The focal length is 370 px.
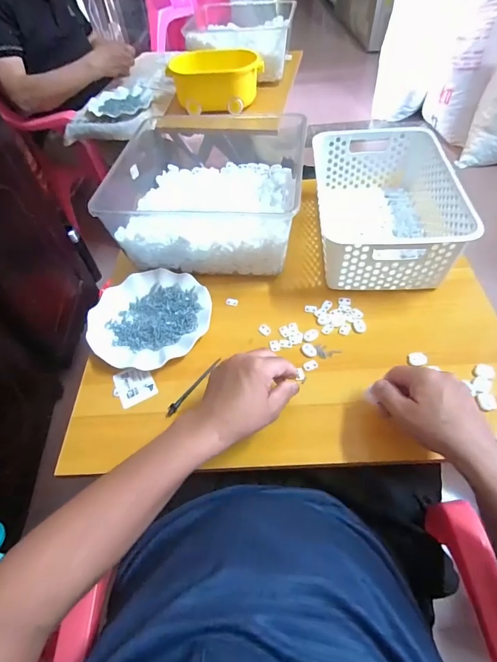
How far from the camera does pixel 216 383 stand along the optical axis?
15.43 inches

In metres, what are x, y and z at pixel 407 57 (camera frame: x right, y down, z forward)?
(0.772, -1.327, 1.773)

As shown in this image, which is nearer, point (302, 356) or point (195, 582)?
point (195, 582)

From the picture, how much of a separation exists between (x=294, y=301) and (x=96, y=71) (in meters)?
1.026

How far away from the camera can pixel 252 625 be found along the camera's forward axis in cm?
25.3

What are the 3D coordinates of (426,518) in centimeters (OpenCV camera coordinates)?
(21.9, 23.1, 44.8)

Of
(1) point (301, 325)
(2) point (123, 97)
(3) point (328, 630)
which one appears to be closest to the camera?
(3) point (328, 630)

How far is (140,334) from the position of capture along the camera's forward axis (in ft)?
1.773

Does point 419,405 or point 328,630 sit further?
point 419,405

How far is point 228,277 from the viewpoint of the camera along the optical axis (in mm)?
623

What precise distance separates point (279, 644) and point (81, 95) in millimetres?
1384

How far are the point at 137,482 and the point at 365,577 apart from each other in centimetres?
21.4

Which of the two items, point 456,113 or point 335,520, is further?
point 456,113

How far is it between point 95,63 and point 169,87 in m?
0.214

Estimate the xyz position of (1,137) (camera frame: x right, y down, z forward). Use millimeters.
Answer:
(-561, -439, 829)

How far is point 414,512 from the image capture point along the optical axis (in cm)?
44.8

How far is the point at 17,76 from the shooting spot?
1.012 metres

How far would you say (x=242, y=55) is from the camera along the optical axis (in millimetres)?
944

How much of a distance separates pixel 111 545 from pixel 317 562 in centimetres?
17.5

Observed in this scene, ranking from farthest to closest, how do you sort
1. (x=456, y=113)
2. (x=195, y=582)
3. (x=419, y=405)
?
(x=456, y=113) > (x=419, y=405) > (x=195, y=582)

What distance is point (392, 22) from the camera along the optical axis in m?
1.782

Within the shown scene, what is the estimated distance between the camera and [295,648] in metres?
0.239

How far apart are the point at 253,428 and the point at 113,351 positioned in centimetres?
25.8
